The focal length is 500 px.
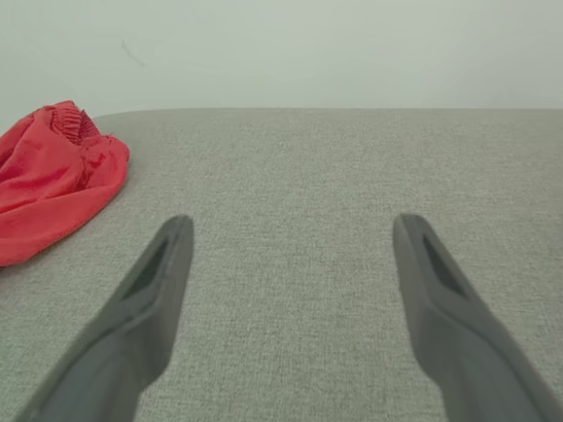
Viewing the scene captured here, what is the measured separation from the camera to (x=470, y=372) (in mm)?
74

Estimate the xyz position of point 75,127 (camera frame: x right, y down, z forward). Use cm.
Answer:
(-16.0, -6.6, 39.2)

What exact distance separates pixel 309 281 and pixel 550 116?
305 mm

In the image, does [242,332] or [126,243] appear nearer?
[242,332]

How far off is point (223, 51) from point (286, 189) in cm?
35.6

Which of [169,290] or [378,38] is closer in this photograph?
[169,290]

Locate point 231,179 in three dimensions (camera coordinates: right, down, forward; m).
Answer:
(-0.036, -0.023, 0.363)

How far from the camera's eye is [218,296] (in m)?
0.265

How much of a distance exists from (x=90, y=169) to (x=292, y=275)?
192 millimetres

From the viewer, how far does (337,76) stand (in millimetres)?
637

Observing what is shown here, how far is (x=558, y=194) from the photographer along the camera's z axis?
317mm

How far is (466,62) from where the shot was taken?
61.2 centimetres

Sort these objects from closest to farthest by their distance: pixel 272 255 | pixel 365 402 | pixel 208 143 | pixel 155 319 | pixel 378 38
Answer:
pixel 155 319
pixel 365 402
pixel 272 255
pixel 208 143
pixel 378 38

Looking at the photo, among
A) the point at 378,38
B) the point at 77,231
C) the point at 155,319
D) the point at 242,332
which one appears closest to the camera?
the point at 155,319

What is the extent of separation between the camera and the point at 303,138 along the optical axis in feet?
1.368

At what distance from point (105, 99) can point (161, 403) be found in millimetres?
556

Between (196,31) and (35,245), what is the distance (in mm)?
409

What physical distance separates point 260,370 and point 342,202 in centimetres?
13.4

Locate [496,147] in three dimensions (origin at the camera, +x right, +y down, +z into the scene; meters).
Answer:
(0.165, -0.049, 0.381)

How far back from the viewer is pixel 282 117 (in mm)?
468

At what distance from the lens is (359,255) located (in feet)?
0.919

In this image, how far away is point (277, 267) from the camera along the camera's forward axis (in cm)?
27.9

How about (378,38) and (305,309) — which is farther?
(378,38)
